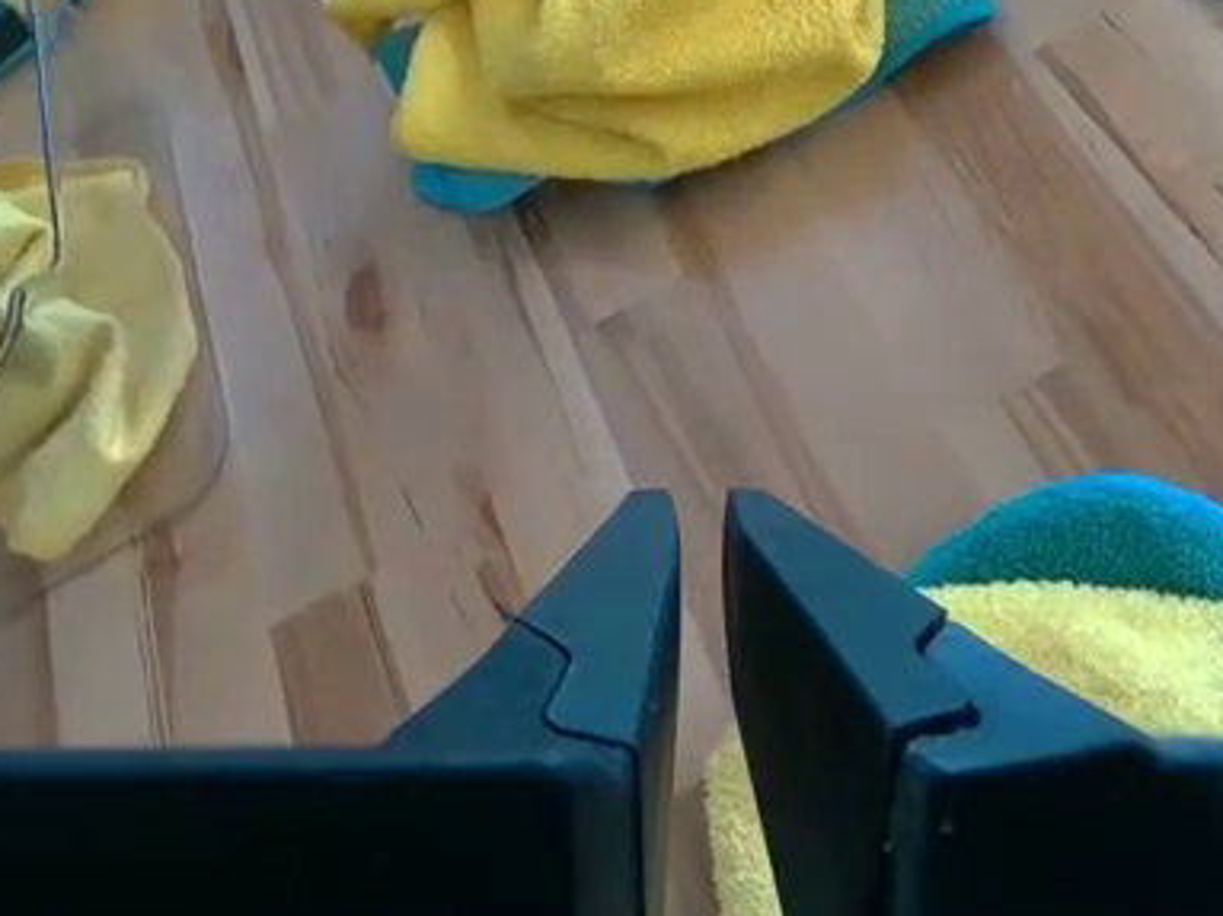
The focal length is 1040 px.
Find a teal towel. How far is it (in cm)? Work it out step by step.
Pixel: (1116, 531)
Edge pixels: (1098, 587), (1102, 478)
Apparent size = √((1102 − 1098)² + (587 − 478)²) = 109 px
True size ≈ 2.6 cm
Depth = focal length × true size ÷ apparent size = 1040 × 2.6 ÷ 109 = 24.8 cm
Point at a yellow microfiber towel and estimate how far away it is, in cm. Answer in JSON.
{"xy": [52, 445], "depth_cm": 37.9}
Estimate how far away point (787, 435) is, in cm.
31.1
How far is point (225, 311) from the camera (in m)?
0.414
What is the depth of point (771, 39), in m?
0.307
